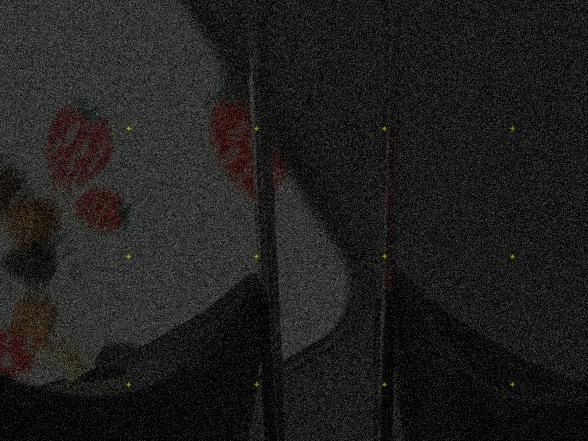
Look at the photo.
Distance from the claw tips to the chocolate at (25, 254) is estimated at 25.2 cm.
